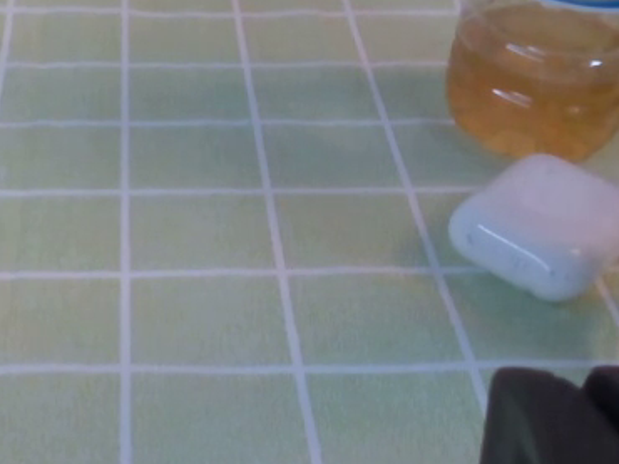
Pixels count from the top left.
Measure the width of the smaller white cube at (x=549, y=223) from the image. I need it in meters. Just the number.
0.042
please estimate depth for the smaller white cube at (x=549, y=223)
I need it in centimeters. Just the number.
30.1
